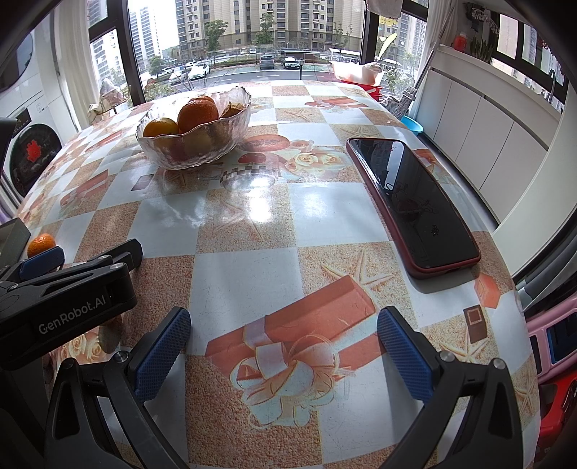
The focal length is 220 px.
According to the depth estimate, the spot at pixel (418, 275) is 12.1cm from the camera.
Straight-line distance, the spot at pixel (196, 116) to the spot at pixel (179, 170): 5.9cm.
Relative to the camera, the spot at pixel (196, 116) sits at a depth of 15.9cm.
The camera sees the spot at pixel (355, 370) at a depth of 9.6cm.
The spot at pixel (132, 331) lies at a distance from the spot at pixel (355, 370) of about 12.9cm.
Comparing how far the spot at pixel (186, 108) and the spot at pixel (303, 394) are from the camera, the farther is the spot at pixel (186, 108).
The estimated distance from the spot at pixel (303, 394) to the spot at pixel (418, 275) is 9.8cm.
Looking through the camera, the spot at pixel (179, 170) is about 19.5cm away.
